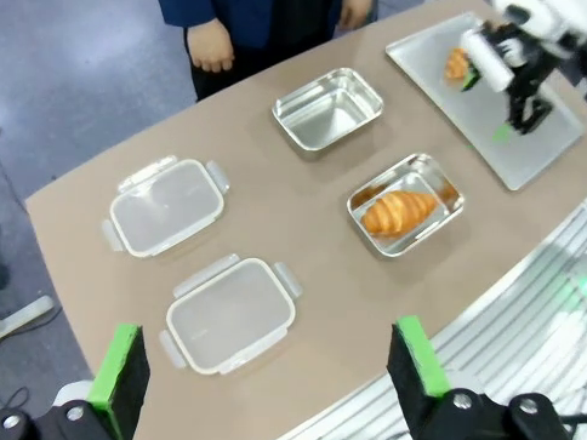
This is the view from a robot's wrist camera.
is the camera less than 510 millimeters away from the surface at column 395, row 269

no

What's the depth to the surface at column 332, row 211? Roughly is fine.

About 755 millimeters.

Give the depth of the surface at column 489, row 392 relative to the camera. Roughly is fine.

Somewhere near 776 millimeters.

